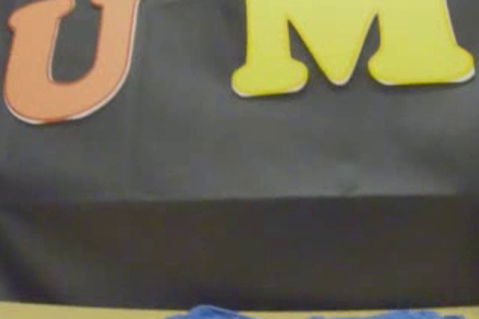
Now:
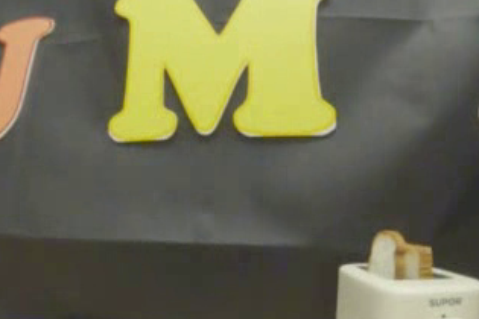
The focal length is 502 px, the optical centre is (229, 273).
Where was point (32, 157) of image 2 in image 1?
[146, 119]
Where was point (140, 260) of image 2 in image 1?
[279, 219]
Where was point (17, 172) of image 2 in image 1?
[130, 135]
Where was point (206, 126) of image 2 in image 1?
[339, 76]
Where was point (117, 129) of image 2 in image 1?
[242, 83]
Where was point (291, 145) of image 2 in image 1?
[429, 93]
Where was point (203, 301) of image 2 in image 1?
[348, 260]
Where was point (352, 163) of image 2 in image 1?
out of view
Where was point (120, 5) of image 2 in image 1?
out of view
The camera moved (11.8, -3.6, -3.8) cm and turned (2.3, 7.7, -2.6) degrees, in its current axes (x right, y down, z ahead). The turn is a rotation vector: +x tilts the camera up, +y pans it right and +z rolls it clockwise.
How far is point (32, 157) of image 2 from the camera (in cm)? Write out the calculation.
Match in image 1: (146, 119)
Lens distortion: too large to triangulate
Estimated depth ≈ 80.9 cm
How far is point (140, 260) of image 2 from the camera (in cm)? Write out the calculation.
Match in image 1: (279, 219)
Lens distortion: too large to triangulate
Estimated depth ≈ 78.6 cm
